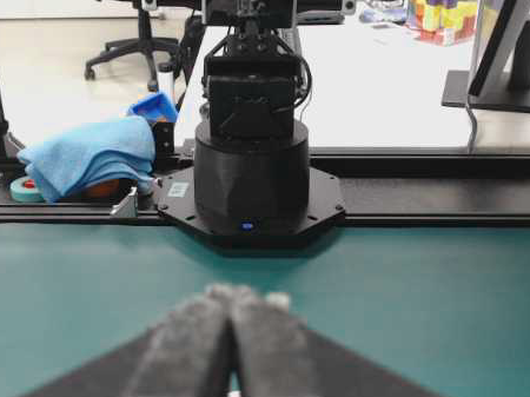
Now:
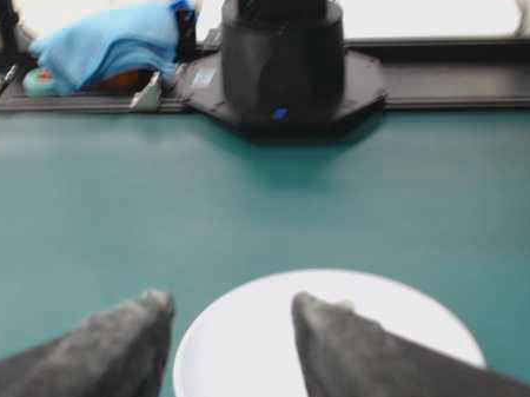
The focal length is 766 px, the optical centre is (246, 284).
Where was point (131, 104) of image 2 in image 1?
[110, 215]
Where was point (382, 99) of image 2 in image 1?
[341, 213]
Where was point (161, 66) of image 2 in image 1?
[139, 179]
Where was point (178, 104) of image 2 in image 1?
[154, 216]
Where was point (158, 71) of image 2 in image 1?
[135, 184]
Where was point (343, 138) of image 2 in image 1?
[305, 250]
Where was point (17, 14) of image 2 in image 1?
[6, 123]
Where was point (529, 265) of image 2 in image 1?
[470, 378]
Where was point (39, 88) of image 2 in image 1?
[23, 195]
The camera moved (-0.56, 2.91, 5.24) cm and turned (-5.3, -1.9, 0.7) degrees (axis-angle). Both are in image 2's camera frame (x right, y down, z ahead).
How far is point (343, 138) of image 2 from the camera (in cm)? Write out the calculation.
Same point in image 1: (305, 250)
Lens distortion: small
Corrected for the turn = (305, 250) rotated by (5.3, 1.9, -0.7) degrees = (330, 177)
Parallax in y = 177 − 138 = 39 px
Pixels from centre = 177 − 284 = -107 px
Depth = (focal length × move down − pixels from centre × move ahead) ÷ parallax = (766 × 2.91 − (-107) × 5.24) ÷ 39 = (2229.06 − (-560.68)) ÷ 39 = 2789.74 ÷ 39 = 71.5 cm
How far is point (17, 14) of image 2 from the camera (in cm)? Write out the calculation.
Same point in image 1: (6, 123)
Lens distortion: small
Corrected for the turn = (6, 123) rotated by (5.3, 1.9, -0.7) degrees = (26, 52)
Parallax in y = 52 − 14 = 38 px
Pixels from centre = 52 − 284 = -232 px
Depth = (focal length × move down − pixels from centre × move ahead) ÷ parallax = (766 × 2.91 − (-232) × 5.24) ÷ 38 = (2229.06 − (-1215.68)) ÷ 38 = 3444.74 ÷ 38 = 90.7 cm
